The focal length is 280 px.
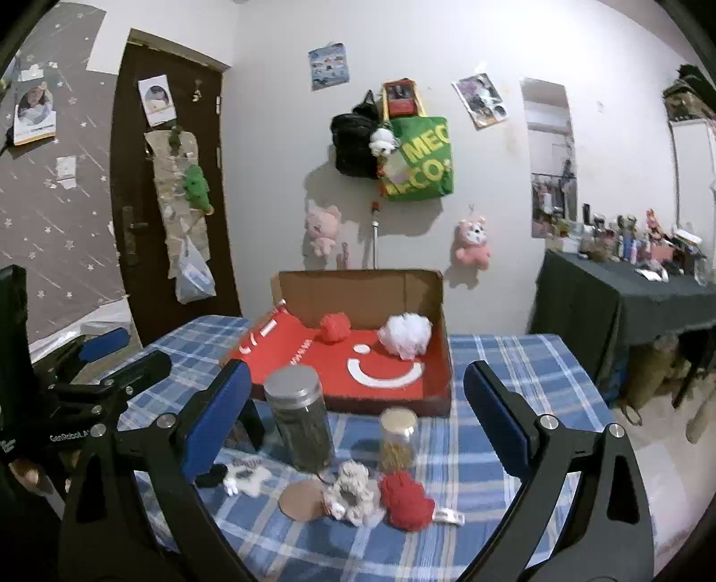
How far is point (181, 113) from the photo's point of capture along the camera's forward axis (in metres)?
1.044

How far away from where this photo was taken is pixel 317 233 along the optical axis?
1.358 m

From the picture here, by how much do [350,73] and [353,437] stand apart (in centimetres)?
154.6

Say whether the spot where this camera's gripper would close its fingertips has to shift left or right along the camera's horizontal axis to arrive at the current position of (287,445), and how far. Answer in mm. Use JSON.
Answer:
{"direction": "left", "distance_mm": 75}

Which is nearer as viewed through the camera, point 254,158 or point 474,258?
point 474,258

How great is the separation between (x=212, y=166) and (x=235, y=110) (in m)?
0.385

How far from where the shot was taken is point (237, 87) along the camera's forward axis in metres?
1.283

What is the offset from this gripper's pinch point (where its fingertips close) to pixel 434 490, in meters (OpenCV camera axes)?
(0.083, 0.183, 0.099)

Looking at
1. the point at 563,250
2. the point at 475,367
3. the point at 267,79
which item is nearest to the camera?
the point at 475,367

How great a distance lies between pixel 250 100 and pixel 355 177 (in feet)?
2.770

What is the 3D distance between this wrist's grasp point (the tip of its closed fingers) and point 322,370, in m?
0.363

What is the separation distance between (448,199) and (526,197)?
1.367ft

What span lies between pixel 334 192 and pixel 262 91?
80.9 centimetres

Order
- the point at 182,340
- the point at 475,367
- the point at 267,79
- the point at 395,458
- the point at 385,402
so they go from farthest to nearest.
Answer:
the point at 267,79 > the point at 182,340 > the point at 385,402 > the point at 395,458 > the point at 475,367

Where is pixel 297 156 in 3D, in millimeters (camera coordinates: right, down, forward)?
(-313, -698, 1357)

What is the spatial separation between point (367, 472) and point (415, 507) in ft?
0.232

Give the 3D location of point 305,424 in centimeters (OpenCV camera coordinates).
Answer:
(-4.9, 13.6, 24.4)

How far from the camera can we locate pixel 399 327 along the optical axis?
490 millimetres

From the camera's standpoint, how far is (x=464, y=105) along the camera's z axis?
1.070 metres

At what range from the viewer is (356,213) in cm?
138.6

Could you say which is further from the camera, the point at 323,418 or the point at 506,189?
the point at 506,189

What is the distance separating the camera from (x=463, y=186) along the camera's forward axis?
1.210 metres

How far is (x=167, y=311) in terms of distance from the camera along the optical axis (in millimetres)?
1125

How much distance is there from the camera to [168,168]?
103.1 centimetres

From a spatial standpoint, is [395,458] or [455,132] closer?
[395,458]

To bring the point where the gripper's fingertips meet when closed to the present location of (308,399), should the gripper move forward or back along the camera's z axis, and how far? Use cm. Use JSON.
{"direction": "forward", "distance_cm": 10.9}

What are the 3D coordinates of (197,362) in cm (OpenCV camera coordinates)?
(-33.4, 16.2, 49.7)
